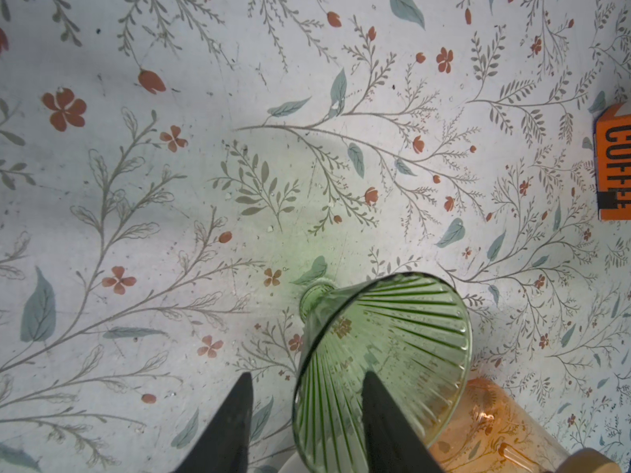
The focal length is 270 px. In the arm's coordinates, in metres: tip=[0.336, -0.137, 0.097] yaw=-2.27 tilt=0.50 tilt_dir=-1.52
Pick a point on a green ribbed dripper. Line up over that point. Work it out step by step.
Green ribbed dripper: at (410, 349)
Going straight down, the gripper lands at: (255, 303)
Gap right in the image ≈ 0.080 m
Gap up in the image ≈ -0.019 m
Image right, in the arm's axes = (cos(yaw), sin(yaw)) = (cos(-2.27), sin(-2.27)) = (-0.644, -0.765)
Image up, in the arm's axes = (-sin(yaw), cos(yaw)) = (0.765, -0.644)
Move = gap right × image right + gap up × image up = 0.080 × (-0.644, -0.765) + (-0.019) × (0.765, -0.644) = (-0.066, -0.049) m
New position = tip + move = (0.336, -0.137) + (-0.066, -0.049) = (0.270, -0.186) m
Length of the move = √((-0.066)² + (-0.049)²) = 0.082 m
Already lined up (within 0.02 m)? 0.082 ≥ 0.02, so no
